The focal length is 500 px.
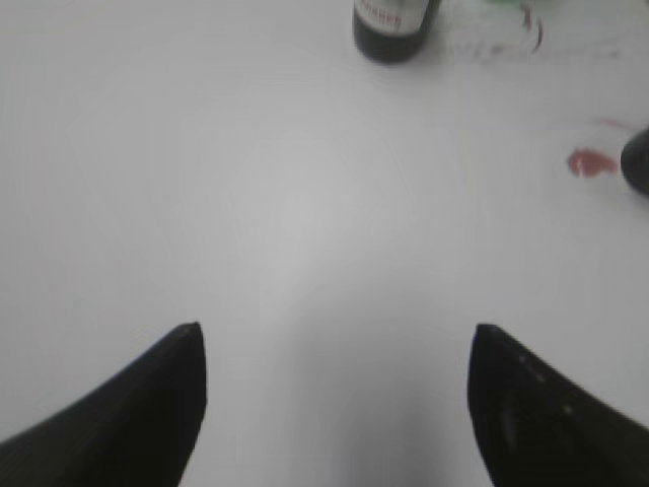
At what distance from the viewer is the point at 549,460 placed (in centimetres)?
8.0

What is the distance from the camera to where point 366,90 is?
395 mm

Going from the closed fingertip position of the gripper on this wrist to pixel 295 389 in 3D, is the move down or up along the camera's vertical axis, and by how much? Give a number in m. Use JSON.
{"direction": "down", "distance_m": 0.077}

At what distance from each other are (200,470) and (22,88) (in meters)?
0.327

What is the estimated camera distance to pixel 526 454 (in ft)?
0.292

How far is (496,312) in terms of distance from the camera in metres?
0.348

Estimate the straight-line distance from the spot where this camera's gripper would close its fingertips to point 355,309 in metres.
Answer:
0.234

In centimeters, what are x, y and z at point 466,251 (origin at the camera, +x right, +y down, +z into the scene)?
(10.1, 1.5, 35.9)

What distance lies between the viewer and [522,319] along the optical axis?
0.346 meters

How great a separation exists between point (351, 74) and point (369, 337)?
0.207m

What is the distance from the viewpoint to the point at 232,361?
1.140ft

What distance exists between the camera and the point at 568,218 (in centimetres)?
36.2

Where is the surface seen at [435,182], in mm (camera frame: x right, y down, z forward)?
(81, -36, 373)

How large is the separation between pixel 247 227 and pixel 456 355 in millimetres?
174

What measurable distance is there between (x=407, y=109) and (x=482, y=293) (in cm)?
15.2

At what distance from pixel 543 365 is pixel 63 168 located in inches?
15.25

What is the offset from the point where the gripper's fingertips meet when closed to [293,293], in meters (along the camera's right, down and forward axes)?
(-0.026, 0.014, 0.237)

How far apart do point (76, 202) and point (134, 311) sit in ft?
0.320

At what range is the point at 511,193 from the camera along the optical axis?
14.52 inches

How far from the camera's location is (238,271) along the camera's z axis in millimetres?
362

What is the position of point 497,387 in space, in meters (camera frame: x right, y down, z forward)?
(0.034, 0.032, 0.101)

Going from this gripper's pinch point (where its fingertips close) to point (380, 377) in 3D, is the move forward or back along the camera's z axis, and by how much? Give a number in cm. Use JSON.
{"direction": "forward", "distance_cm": 22.1}
